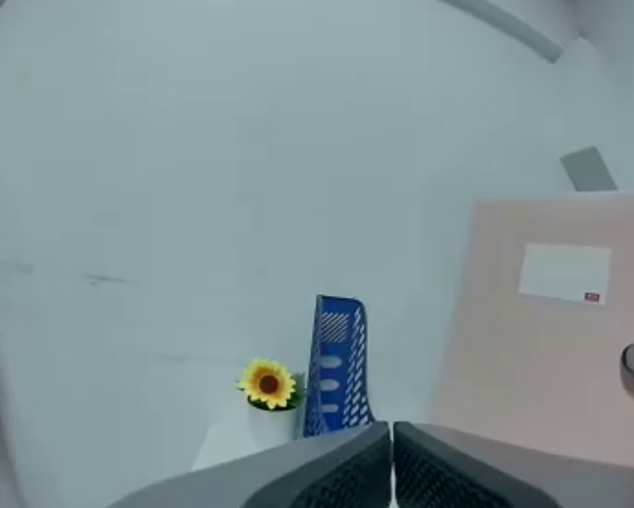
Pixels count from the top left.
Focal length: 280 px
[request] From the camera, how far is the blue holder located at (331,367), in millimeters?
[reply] About 526 millimeters
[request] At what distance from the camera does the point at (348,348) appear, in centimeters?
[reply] About 54.2 centimeters
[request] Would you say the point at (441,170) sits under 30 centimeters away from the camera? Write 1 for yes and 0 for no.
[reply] 0
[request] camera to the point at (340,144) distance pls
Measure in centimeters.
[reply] About 64.4 centimeters
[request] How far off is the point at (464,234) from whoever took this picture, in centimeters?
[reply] About 64.5 centimeters
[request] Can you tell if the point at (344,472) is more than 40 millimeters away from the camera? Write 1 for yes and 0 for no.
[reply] 1
